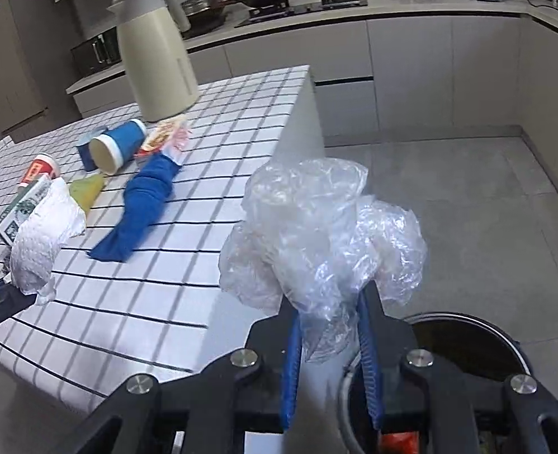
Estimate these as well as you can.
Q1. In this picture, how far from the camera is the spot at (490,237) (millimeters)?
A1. Maybe 1219 millimeters.

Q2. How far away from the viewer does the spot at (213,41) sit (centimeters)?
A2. Depth: 164.9 centimeters.

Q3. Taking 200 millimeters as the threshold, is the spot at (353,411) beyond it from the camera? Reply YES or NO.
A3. YES.

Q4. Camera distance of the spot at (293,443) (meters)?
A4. Close to 0.418 meters.

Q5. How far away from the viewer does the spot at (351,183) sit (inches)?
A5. About 5.2 inches from the camera.

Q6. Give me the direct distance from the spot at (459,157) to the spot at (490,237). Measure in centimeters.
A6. roughly 59.8 centimeters

